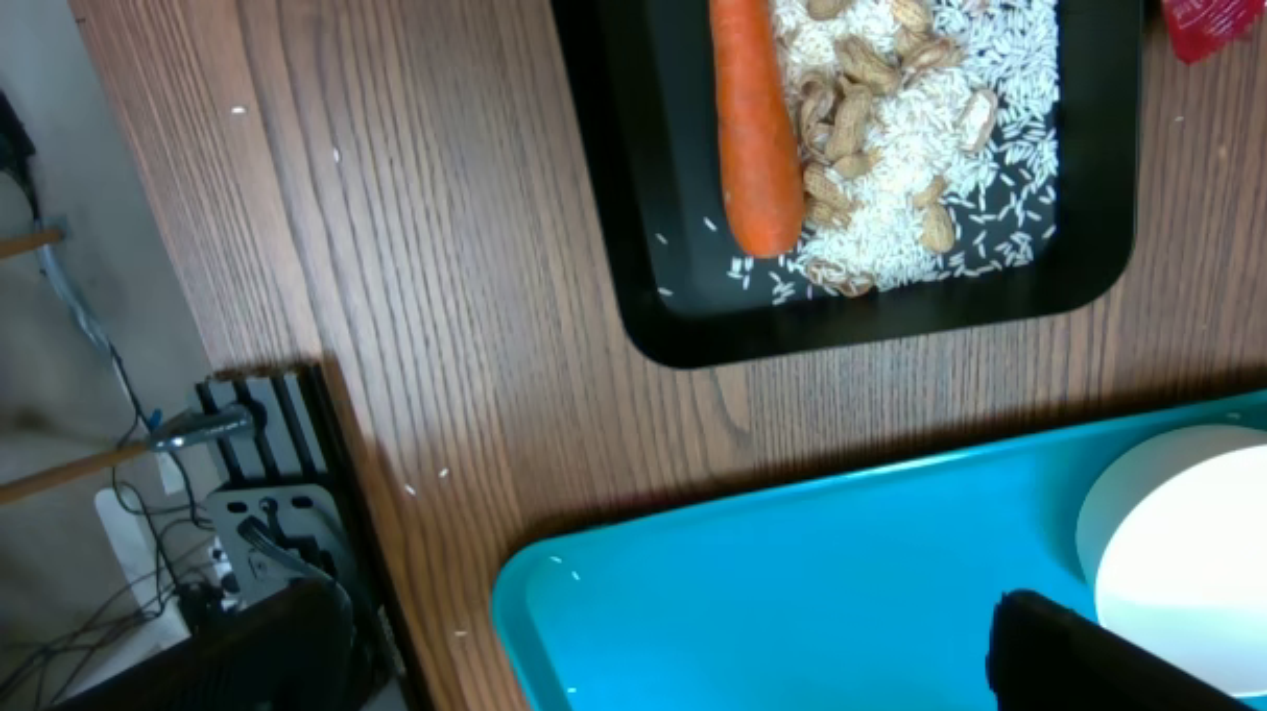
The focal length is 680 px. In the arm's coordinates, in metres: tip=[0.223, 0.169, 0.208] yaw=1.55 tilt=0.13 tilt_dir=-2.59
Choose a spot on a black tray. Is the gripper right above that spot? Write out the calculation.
Black tray: at (637, 53)
Going straight down, the gripper lands at: (703, 288)
Gap right in the picture ~ -0.029 m
Gap up in the picture ~ 0.093 m
Picture right, in the arm's axes = (cos(yaw), sin(yaw)) = (cos(1.55), sin(1.55)) = (0.021, 1.000)
Picture up, in the arm's axes = (-sin(yaw), cos(yaw)) = (-1.000, 0.021)
Move = gap right * picture right + gap up * picture up = -0.029 * (0.021, 1.000) + 0.093 * (-1.000, 0.021) = (-0.094, -0.027) m
New position = tip + move = (0.223, 0.169) + (-0.094, -0.027) = (0.129, 0.142) m
Distance to move = sqrt((-0.094)**2 + (-0.027)**2) = 0.098 m
Lined up (within 0.02 m)? 0.098 >= 0.02, so no
